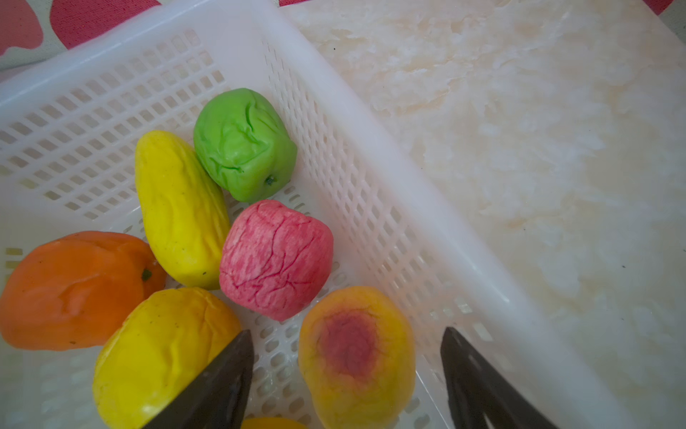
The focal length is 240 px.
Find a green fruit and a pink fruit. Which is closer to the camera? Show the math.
Green fruit: at (243, 142), depth ≈ 16.1 cm
Pink fruit: at (276, 259), depth ≈ 12.9 cm
Compare the depths: 12.9 < 16.1
Answer: pink fruit
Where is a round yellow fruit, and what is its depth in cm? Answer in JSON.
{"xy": [163, 357], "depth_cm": 11.4}
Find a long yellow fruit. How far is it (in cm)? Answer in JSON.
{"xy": [178, 207], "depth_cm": 15.6}
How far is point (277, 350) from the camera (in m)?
0.170
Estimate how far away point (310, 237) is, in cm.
13.5
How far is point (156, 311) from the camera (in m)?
0.126
